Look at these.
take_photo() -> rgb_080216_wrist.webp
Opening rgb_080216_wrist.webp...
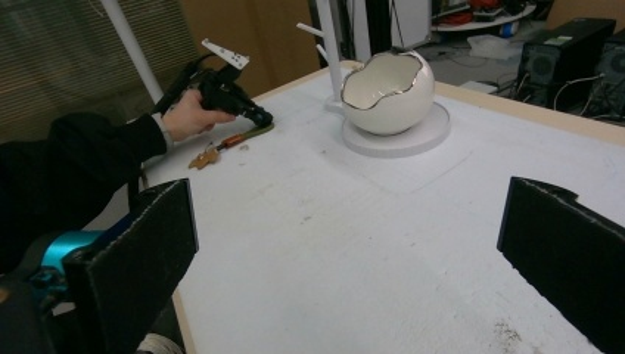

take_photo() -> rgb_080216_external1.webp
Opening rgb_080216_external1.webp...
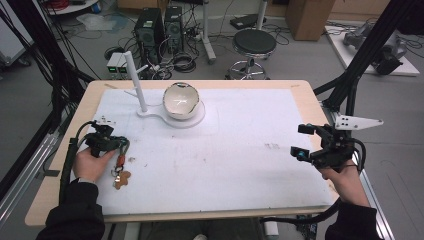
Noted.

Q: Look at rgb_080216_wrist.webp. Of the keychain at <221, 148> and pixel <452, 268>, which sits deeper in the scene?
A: keychain at <221, 148>
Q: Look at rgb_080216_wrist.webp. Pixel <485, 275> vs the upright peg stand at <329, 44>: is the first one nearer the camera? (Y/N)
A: Y.
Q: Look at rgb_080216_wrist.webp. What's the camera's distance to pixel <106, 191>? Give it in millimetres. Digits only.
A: 487
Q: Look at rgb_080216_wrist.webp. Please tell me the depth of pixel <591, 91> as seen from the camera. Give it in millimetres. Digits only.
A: 1430
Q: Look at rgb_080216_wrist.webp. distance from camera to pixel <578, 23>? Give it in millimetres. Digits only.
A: 1469
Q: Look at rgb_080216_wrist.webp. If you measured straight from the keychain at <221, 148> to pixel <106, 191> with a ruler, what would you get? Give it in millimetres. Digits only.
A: 194
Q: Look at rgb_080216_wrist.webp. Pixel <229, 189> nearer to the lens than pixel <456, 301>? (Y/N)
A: N.
